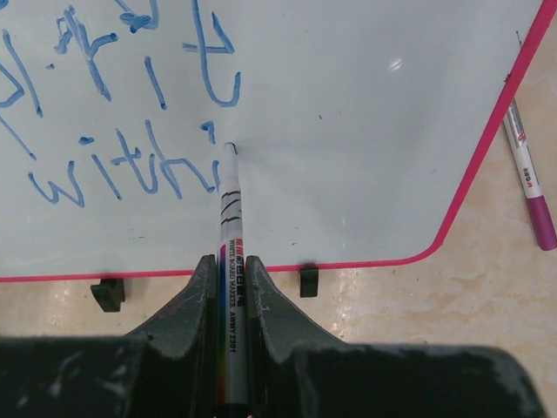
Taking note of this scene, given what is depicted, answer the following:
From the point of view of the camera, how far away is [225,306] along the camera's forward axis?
0.102m

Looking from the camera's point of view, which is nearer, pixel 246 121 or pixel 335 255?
pixel 246 121

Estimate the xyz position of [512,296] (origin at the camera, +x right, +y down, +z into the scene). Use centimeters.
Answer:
(18.1, 6.8, 30.7)

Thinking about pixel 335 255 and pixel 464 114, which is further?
pixel 335 255

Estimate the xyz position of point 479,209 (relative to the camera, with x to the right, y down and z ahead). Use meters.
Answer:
(0.154, 0.000, 0.304)

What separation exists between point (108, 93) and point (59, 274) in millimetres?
171

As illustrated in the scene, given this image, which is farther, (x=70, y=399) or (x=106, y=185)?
(x=106, y=185)

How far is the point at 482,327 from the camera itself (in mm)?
308

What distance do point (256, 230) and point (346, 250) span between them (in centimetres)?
6.3

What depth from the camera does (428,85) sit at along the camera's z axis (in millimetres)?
165

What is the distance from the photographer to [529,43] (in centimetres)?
15.4

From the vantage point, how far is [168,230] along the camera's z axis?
0.233 metres

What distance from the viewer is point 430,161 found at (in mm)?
197

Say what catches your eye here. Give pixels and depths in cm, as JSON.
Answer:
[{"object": "whiteboard", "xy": [364, 131], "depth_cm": 18.1}, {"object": "marker", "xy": [229, 209], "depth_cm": 15.5}]

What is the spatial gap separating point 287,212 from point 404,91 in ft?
0.300

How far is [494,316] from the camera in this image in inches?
12.11

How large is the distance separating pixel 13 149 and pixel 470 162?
0.763 ft

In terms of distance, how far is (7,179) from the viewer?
0.195 meters
